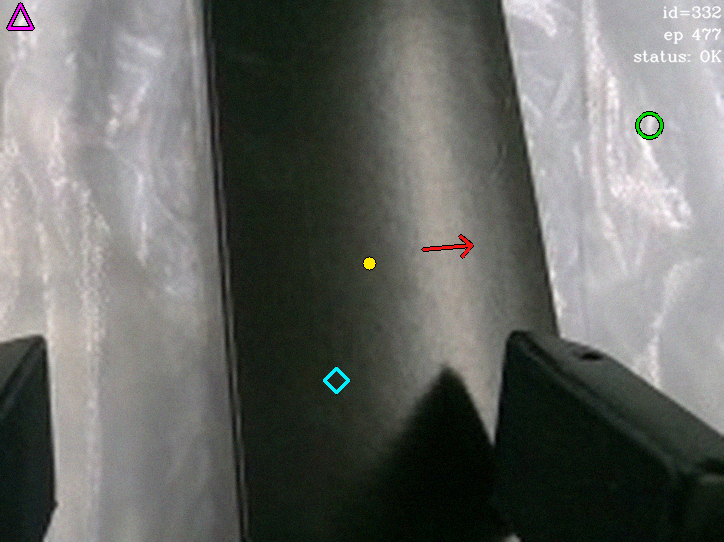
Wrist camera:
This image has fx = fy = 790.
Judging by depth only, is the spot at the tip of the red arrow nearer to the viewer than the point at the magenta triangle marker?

yep

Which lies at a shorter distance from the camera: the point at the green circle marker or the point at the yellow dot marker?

the point at the yellow dot marker

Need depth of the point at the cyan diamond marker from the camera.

10.8 centimeters

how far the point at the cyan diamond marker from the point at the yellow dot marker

1.8 centimeters

